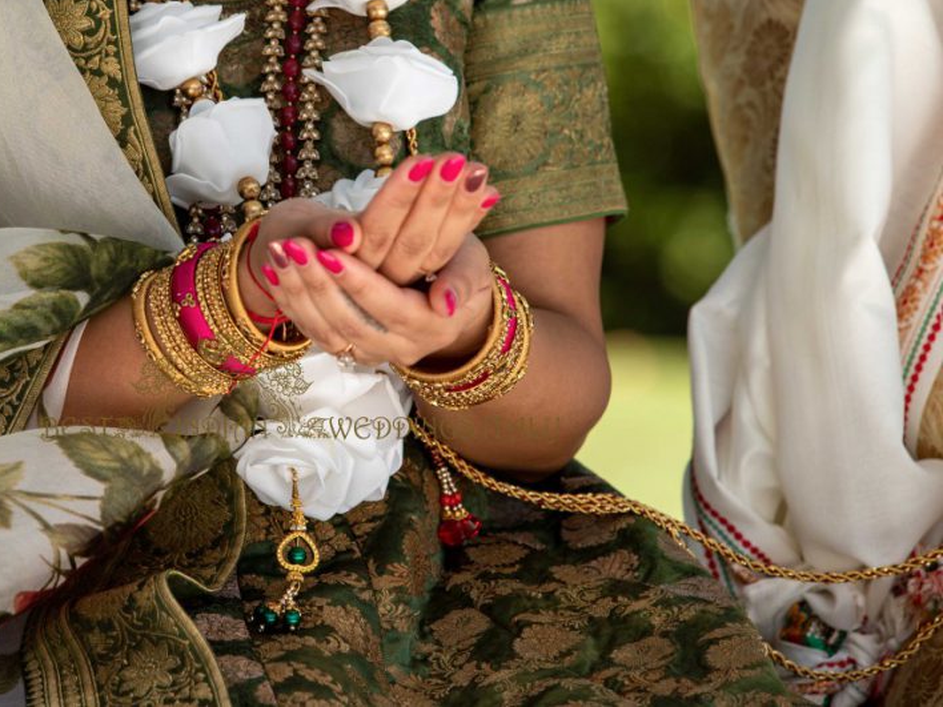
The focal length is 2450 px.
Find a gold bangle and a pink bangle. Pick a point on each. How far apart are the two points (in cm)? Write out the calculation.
Gold bangle: pixel (485, 364), depth ≈ 131.7 cm
Pink bangle: pixel (196, 313), depth ≈ 128.0 cm
Difference across the image ≈ 15.7 cm
Depth difference = 131.7 − 128.0 = 3.7 cm
Straight-line distance = √(difference across the image² + depth difference²) = √(15.7² + 3.7²) = 16.1 cm
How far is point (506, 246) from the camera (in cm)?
145.5
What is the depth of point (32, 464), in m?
1.248
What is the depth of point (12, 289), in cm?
128.5
